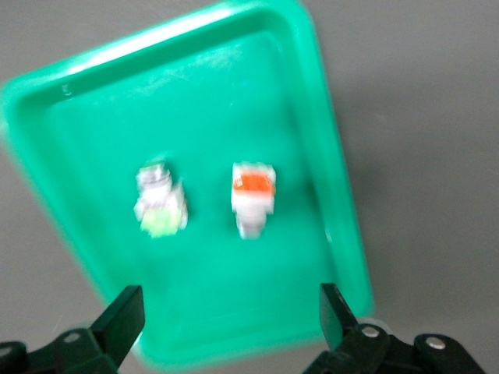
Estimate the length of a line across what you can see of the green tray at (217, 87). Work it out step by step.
Actual size ≈ 26.5 cm
Edges: (55, 225), (342, 153)
Size in pixels = √((342 − 55)² + (225 − 153)²) = 296 px
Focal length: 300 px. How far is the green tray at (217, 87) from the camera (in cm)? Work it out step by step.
Depth = focal length × actual size / size in pixels = 300 × 26.5 / 296 = 26.9 cm
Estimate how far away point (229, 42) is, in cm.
24.7
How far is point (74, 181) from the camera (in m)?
0.286
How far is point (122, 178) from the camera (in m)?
0.292
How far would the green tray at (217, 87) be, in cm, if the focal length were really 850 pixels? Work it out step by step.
Depth = focal length × actual size / size in pixels = 850 × 26.5 / 296 = 76.1 cm
